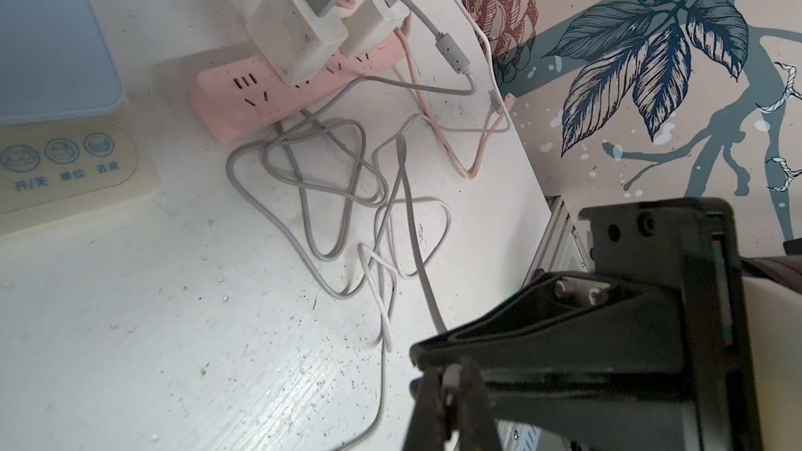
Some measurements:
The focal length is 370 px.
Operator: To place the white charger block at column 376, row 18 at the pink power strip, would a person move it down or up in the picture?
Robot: down
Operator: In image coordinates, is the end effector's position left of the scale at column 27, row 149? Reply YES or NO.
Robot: NO
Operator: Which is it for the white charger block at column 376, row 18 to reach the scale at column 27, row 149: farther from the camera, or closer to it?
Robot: closer
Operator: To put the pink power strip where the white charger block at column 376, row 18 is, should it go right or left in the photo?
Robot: right
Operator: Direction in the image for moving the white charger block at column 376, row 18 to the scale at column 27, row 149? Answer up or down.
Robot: down
